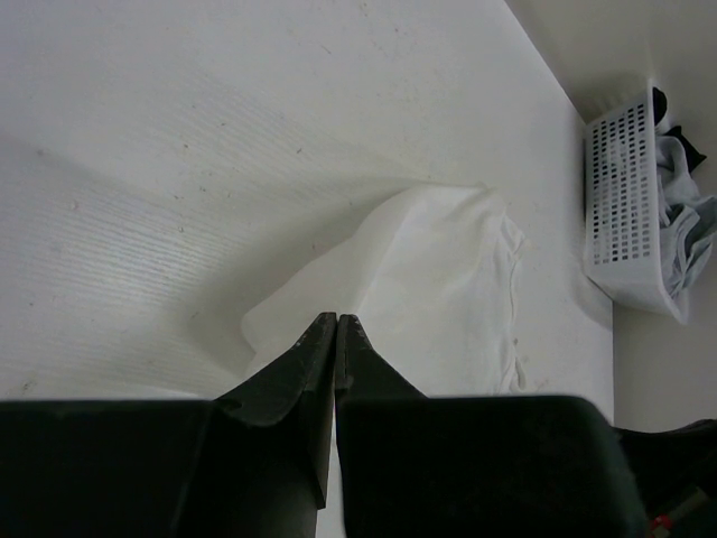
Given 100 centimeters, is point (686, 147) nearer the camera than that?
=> Yep.
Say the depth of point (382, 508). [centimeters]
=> 3.0 centimeters.
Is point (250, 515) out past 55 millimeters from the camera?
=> Nope.
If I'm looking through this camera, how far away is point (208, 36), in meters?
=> 0.248 meters.
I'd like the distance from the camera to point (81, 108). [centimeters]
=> 19.9 centimeters.
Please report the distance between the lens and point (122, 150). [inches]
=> 8.3 inches.
